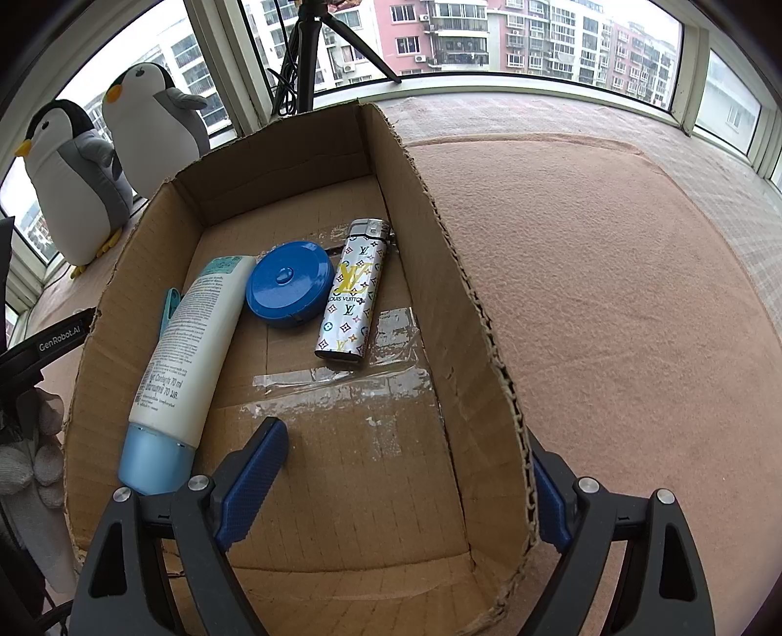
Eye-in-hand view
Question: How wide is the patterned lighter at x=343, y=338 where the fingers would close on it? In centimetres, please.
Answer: 2.5cm, roughly.

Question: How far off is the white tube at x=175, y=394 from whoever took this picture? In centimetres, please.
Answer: Its depth is about 12.9cm.

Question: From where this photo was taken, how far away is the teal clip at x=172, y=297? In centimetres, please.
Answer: The teal clip at x=172, y=297 sits about 18.9cm away.

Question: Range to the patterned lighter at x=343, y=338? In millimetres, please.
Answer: Maybe 152mm.

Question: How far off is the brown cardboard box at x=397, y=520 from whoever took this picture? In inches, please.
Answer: 4.9in, roughly.

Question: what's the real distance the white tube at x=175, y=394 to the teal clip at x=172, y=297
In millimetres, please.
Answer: It's about 101mm.

